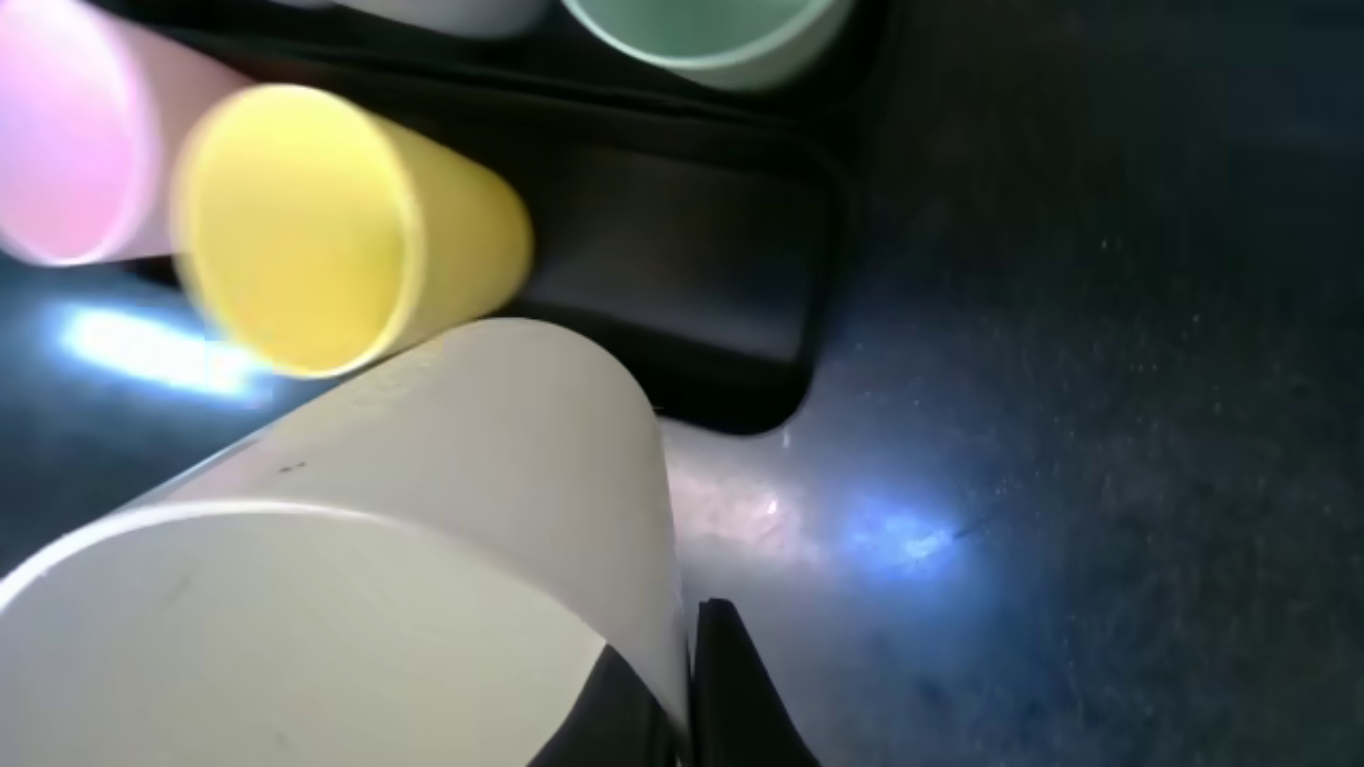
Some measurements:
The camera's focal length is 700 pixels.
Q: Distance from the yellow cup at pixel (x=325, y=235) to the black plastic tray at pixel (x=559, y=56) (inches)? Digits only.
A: 3.5
